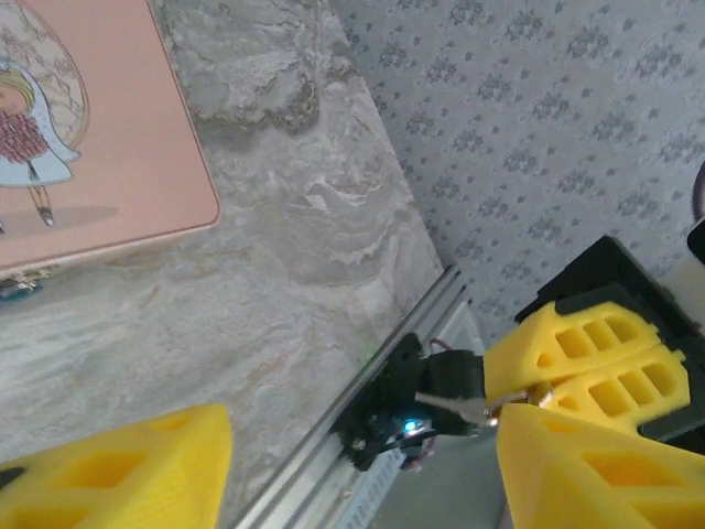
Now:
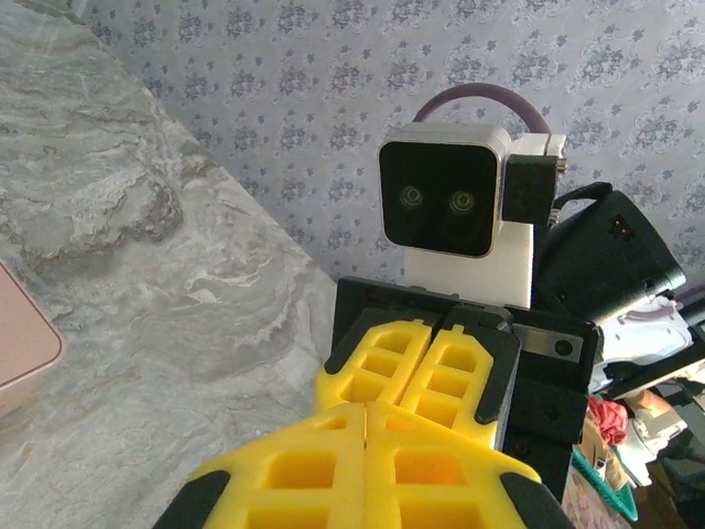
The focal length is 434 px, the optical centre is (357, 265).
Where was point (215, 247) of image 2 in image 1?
[337, 157]
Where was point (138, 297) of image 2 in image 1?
[265, 182]
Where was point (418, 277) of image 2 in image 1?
moved
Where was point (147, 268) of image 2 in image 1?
[278, 157]
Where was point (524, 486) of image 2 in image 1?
on the gripper
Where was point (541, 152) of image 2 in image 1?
moved
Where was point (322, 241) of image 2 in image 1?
[427, 185]
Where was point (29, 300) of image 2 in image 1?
[202, 160]
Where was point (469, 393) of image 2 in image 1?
moved
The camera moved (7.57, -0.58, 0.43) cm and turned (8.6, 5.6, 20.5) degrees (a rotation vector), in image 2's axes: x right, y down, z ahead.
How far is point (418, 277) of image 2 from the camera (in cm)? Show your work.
Match in image 1: it moved, so can't triangulate
Depth by eye ≈ 17.7 cm
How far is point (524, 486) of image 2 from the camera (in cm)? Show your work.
Match in image 1: it moves with the camera, so can't triangulate
Depth by eye ≈ 5.9 cm
